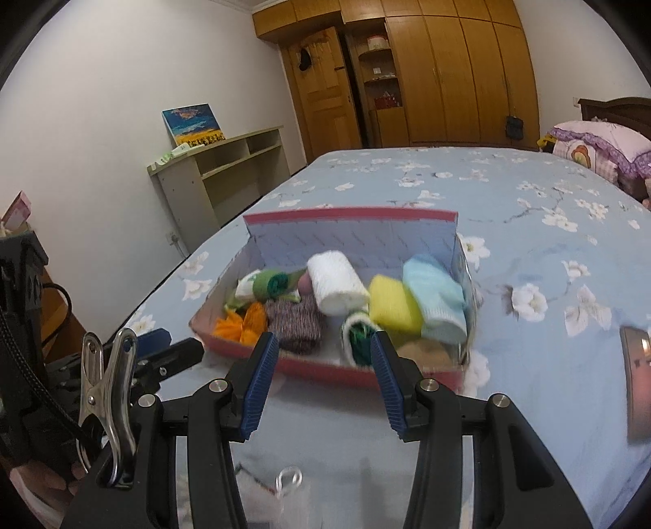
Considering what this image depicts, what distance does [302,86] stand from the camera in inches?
104.46

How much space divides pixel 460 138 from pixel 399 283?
2.751m

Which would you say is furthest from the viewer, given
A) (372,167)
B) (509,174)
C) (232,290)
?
(372,167)

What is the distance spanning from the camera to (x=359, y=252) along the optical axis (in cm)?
31.8

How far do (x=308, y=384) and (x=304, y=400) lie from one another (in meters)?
0.017

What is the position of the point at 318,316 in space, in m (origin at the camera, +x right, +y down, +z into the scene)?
(-0.007, 0.043, 0.249)

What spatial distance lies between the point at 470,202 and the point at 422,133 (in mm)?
2350

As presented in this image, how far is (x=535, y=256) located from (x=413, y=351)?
280mm

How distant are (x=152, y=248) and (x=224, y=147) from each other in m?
0.857

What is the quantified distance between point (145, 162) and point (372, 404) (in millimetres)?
1676

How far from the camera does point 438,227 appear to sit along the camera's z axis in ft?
0.825

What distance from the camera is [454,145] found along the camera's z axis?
219.1 cm

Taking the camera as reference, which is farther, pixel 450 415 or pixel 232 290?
pixel 232 290

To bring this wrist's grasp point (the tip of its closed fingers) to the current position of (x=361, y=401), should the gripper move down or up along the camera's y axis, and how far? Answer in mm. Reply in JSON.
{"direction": "down", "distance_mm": 75}

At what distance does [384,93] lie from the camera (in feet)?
7.916

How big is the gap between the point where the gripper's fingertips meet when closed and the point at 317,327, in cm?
10.7

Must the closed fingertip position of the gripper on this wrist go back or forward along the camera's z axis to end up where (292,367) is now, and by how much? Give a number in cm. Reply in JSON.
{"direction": "forward", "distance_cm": 8.0}

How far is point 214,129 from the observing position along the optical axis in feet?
5.184

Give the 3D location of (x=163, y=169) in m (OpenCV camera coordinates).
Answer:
(-0.966, -0.620, 1.168)

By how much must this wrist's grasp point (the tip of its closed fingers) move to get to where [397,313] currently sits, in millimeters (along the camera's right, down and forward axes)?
(59, -3, 75)

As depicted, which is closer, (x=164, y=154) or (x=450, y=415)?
(x=450, y=415)

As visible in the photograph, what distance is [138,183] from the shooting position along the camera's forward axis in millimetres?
1111

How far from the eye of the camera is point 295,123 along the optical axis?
9.716ft

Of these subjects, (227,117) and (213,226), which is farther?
(227,117)

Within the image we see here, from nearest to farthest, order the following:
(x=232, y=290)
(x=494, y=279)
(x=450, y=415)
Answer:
(x=450, y=415) < (x=494, y=279) < (x=232, y=290)

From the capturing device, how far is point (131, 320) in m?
0.346

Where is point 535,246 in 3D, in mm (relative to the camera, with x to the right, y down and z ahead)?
(344, -44, 303)
